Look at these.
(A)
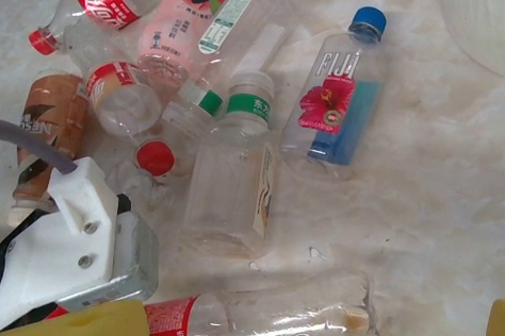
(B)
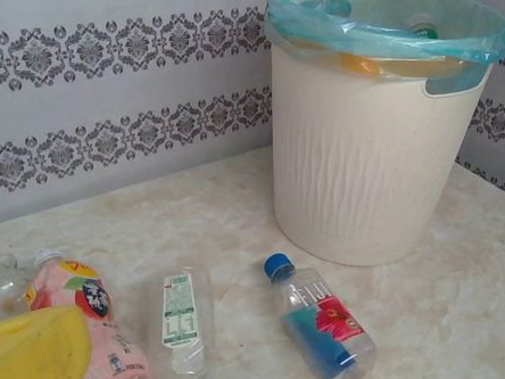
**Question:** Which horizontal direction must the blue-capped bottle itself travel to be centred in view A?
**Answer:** Left

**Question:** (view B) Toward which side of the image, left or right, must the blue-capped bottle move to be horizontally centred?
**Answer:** Left

